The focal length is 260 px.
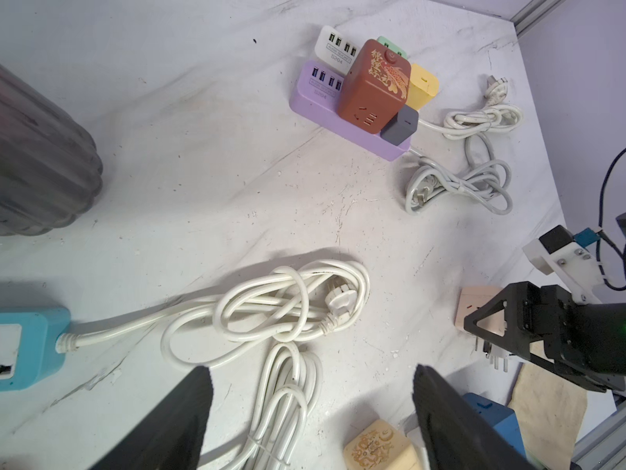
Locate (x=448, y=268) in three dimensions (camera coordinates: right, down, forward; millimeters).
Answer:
(192, 44, 367)

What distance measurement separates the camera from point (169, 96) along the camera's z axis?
0.274m

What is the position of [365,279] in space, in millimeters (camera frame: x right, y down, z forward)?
(61, 48, 307)

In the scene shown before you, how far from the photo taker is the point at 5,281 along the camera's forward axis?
21.1 cm

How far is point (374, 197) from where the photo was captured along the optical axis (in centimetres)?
34.2

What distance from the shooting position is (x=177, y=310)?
0.800 feet

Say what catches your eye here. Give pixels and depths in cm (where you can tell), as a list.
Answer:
- white cord (272, 303)
- purple strip (353, 136): 33.1 cm

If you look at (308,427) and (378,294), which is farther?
(378,294)

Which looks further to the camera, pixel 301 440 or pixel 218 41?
pixel 218 41

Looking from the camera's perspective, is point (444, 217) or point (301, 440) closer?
point (301, 440)

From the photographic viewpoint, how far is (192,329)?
9.79 inches

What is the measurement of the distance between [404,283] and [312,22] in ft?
1.141

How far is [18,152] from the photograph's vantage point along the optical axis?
15.6 centimetres

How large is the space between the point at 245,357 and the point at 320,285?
0.333 ft

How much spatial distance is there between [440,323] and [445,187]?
174 millimetres

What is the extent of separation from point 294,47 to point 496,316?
15.41 inches

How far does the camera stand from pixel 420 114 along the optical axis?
396 mm

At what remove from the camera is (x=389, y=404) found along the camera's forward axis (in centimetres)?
30.5
